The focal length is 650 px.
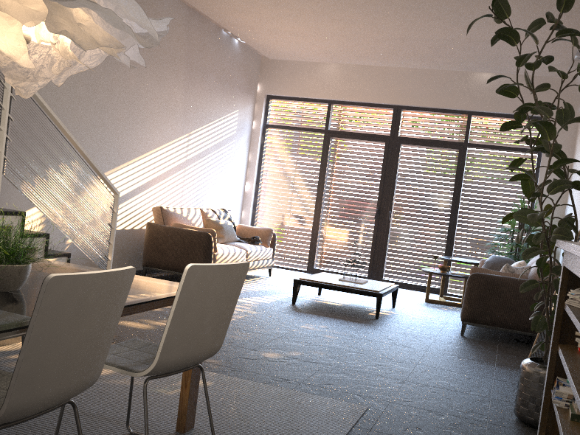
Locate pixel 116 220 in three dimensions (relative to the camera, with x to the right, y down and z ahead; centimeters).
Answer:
(-160, 3, 608)

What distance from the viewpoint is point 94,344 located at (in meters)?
2.10

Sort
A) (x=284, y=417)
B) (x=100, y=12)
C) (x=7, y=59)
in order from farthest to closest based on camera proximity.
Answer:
(x=284, y=417), (x=7, y=59), (x=100, y=12)

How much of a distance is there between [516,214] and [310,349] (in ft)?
7.27

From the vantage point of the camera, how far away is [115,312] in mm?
2161

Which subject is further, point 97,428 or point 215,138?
point 215,138

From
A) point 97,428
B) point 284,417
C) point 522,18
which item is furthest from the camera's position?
point 522,18

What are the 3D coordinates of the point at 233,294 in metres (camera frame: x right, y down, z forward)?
(-0.24, 0.33, 2.76)

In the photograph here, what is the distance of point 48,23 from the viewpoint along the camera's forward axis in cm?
226

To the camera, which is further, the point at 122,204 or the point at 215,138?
the point at 215,138

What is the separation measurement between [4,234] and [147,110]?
19.1ft

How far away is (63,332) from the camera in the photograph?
192 centimetres

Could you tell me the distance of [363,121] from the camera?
35.3 feet

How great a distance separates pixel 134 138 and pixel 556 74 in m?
5.84

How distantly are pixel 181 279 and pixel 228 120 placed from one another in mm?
8048

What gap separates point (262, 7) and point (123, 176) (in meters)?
2.60

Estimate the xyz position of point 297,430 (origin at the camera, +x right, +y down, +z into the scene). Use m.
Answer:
(0.04, 1.12, 3.38)

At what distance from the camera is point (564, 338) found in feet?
11.4

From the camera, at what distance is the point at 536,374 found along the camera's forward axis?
3.91 metres

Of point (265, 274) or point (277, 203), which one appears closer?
point (265, 274)

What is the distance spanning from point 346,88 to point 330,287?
174 inches

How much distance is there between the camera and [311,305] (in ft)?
24.9

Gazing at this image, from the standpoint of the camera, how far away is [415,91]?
10.3 meters
